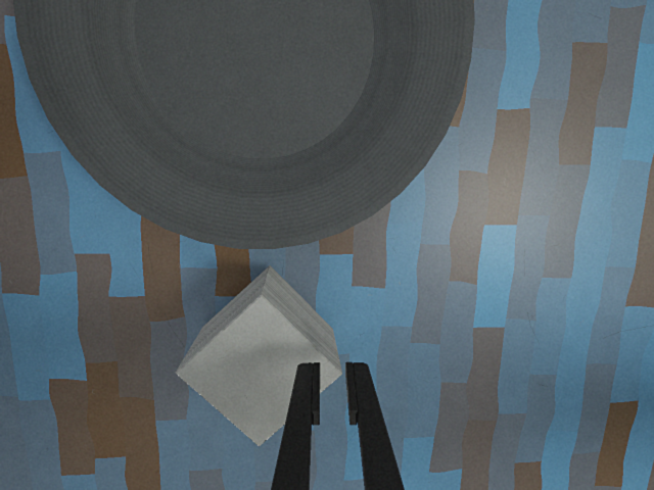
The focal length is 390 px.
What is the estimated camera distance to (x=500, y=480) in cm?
19.3

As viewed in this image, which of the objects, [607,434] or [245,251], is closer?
[245,251]

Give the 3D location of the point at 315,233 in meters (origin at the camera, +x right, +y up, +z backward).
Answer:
(-0.004, 0.004, -0.148)

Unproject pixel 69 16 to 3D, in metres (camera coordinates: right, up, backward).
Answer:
(-0.086, 0.077, -0.131)

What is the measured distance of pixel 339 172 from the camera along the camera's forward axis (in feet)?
0.485

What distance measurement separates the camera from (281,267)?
164 mm

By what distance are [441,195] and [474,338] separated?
2.65 inches

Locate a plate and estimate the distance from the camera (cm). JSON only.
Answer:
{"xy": [249, 105], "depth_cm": 14.7}

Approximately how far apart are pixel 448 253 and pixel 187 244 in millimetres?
110

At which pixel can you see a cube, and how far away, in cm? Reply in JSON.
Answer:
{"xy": [260, 354], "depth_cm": 12.9}

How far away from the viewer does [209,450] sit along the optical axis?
0.584ft

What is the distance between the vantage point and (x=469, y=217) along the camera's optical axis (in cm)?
16.6

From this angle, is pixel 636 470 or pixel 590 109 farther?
pixel 636 470

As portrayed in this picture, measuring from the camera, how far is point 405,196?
0.162 meters

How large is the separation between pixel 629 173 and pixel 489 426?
130 mm

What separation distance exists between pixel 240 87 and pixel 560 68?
0.127 metres

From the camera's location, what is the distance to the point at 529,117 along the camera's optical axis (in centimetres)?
16.0

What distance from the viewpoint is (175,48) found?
14.1cm
